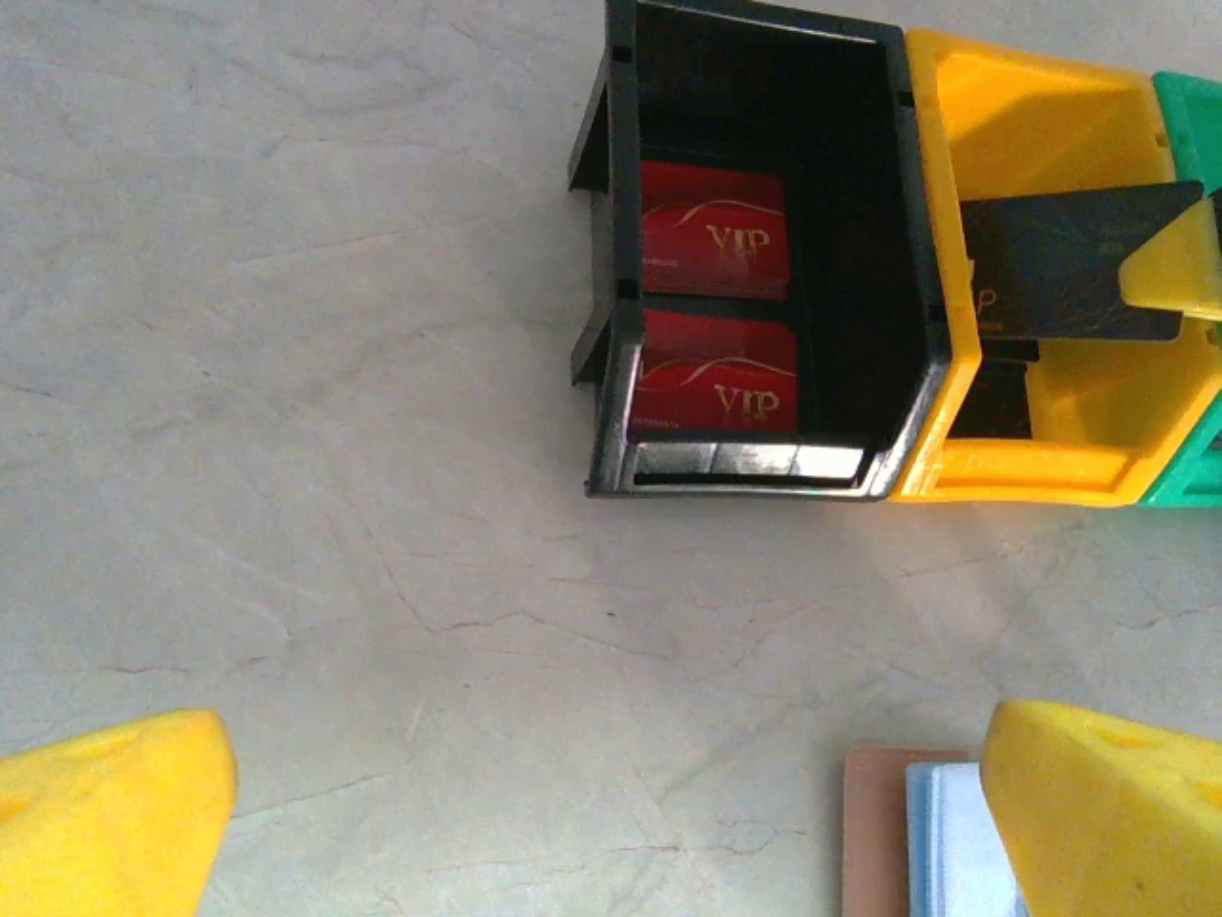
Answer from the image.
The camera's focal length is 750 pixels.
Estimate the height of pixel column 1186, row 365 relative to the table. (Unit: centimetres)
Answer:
7.1
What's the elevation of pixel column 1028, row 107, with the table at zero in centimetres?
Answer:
6.1
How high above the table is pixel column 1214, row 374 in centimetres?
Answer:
7.8
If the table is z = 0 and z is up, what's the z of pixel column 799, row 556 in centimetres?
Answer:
0.0
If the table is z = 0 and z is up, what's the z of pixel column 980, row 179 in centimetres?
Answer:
1.7
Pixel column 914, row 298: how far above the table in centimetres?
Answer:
7.5
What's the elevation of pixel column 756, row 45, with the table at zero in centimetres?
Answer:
6.8
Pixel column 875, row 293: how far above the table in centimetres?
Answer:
5.4
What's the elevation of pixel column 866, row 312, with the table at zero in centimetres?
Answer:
4.6
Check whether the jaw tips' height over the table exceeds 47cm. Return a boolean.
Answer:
false
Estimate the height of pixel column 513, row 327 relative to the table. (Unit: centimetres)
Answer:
0.0
